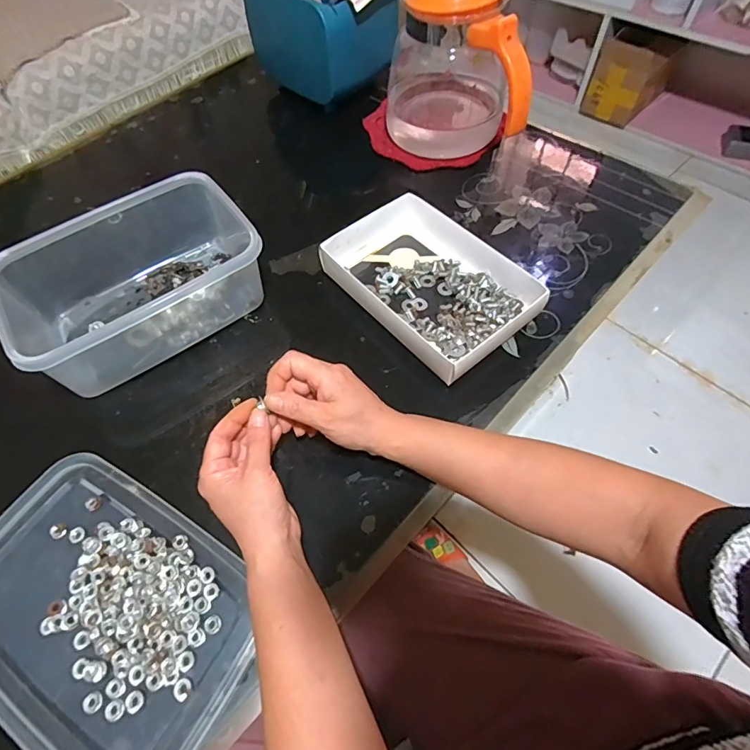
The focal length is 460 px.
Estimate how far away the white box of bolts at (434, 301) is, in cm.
50.2
